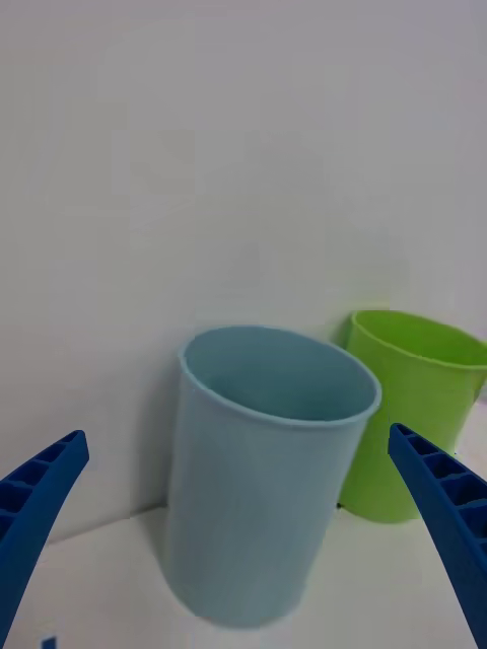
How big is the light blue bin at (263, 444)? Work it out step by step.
Physical size ≈ 26.5 cm
Edges: (261, 623), (283, 330)
Size in pixels = √((283 - 261)² + (623 - 330)²) = 294 px
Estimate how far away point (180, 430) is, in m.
0.313
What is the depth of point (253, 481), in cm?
28.2
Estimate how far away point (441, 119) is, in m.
0.434
